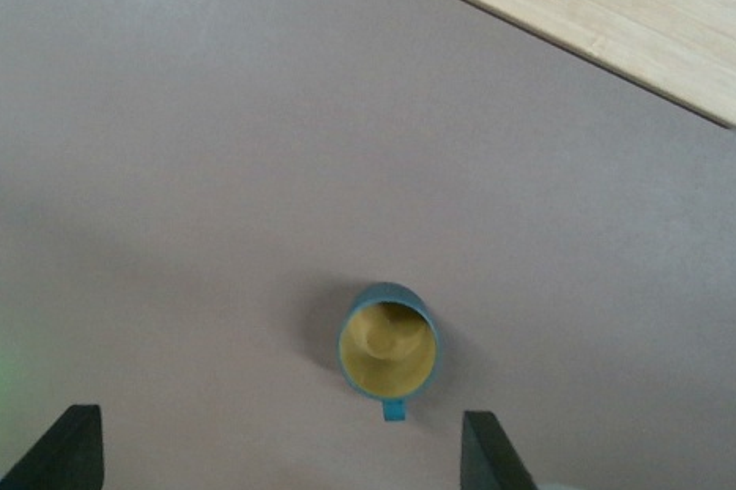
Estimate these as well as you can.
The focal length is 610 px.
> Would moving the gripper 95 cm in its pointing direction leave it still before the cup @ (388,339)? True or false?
false
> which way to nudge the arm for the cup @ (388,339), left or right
right
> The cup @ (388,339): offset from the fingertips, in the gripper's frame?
7.1 cm right; 9.0 cm down; 39.7 cm forward
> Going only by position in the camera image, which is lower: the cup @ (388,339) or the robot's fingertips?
the robot's fingertips
